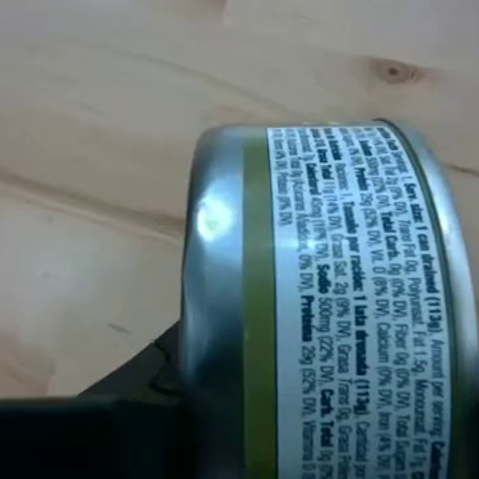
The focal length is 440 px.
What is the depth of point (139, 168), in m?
0.161
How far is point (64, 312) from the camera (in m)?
0.159
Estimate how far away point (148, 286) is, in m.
0.154
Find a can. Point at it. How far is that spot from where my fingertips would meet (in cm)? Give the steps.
Where the fingertips would meet: at (298, 314), depth ≈ 10.9 cm
Can: at (331, 354), depth ≈ 5.7 cm
Ahead = object depth − fingertip depth = 5.7 − 10.9 = -5.2 cm
Right of the fingertips ≈ 0.0 cm
Down from the fingertips ≈ -0.3 cm
Distance = √(ahead² + right² + down²) = √((-5.2)² + 0.0² + (-0.3)²) = 5.2 cm
